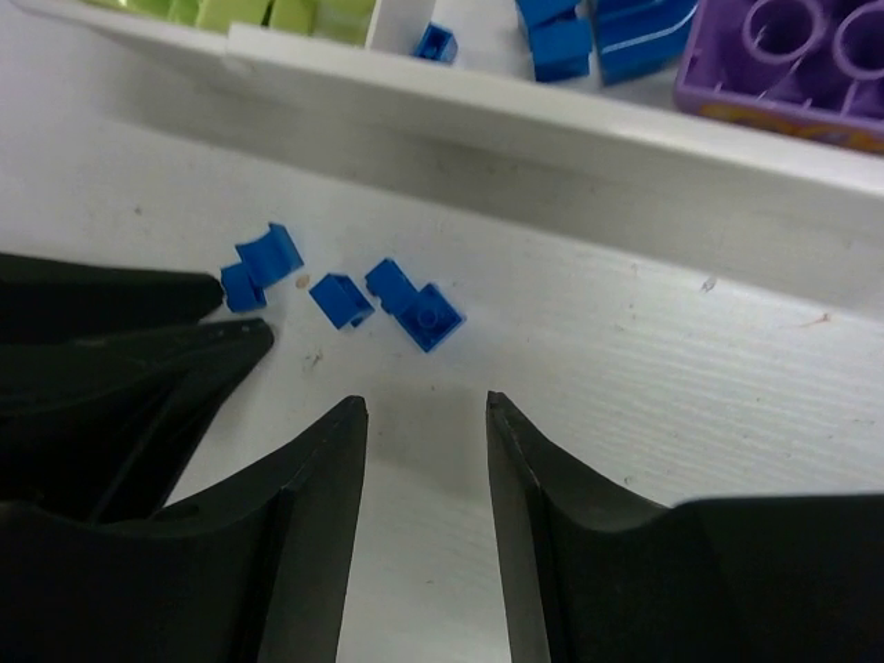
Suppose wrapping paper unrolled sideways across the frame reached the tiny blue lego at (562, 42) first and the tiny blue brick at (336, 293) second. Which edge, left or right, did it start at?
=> Right.
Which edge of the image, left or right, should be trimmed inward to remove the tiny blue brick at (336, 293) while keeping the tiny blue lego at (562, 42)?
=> Left.
